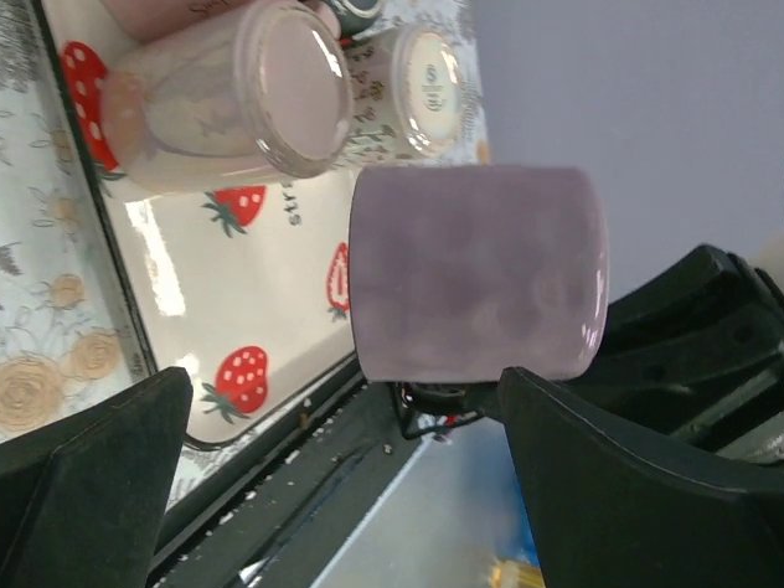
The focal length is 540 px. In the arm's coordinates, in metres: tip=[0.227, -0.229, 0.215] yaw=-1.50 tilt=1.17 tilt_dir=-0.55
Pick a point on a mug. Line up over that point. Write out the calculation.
Mug: at (478, 273)
Spot straight below the gripper: (23, 333)
Gap right in the picture: about 0.053 m
Gap up in the picture: about 0.027 m
Picture right, in the arm's axes = (cos(yaw), sin(yaw)) = (cos(-1.50), sin(-1.50)) = (0.071, -0.997)
Picture up, in the arm's axes = (-sin(yaw), cos(yaw)) = (0.997, 0.071)
Move = gap right * picture right + gap up * picture up = 0.053 * (0.071, -0.997) + 0.027 * (0.997, 0.071) = (0.031, -0.051) m
Goal = tip + move = (0.227, -0.229) + (0.031, -0.051) = (0.258, -0.280) m
Length of the move = sqrt(0.031^2 + (-0.051)^2) = 0.060 m
Lined up before moving (within 0.02 m)? 0.060 >= 0.02, so no
